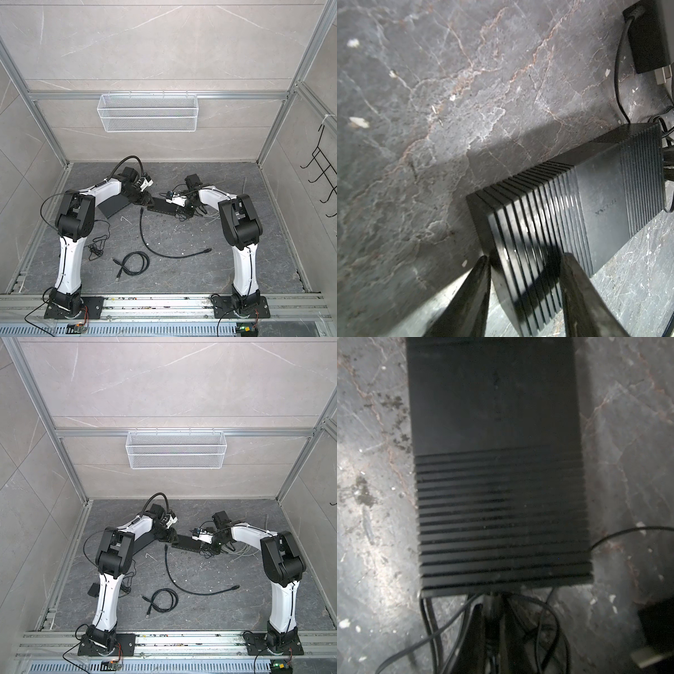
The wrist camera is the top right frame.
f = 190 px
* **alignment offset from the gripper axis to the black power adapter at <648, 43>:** 0.097 meters right and 0.097 meters up.
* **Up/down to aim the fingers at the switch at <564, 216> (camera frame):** Up.
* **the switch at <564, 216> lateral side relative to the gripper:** Right.
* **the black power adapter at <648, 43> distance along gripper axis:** 0.106 meters.
